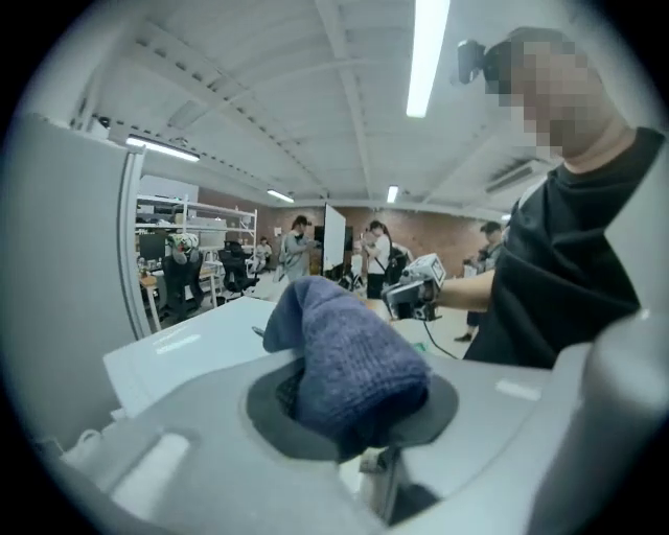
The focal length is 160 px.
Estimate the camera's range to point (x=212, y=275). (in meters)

1.85 metres

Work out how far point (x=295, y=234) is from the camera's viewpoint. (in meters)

2.31 metres

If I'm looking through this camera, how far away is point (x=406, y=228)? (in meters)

4.51 metres

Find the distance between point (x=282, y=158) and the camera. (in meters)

2.48 metres

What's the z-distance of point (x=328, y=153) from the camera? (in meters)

2.56 metres

